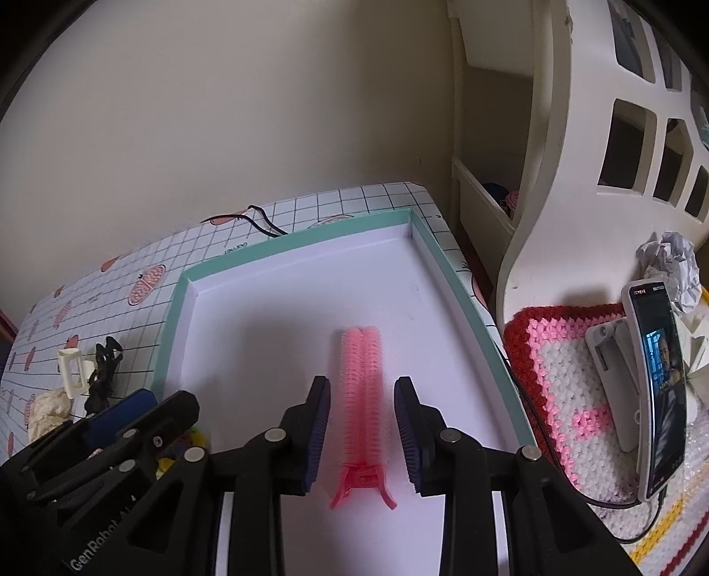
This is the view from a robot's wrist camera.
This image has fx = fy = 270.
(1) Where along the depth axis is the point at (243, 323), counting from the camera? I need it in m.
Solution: 0.211m
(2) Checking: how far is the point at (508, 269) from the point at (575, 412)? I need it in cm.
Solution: 12.0cm
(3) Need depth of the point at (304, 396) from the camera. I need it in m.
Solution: 0.168m
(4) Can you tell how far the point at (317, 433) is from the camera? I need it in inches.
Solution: 3.5in
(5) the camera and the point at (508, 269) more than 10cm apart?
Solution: yep
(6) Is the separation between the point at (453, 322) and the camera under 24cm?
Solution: yep
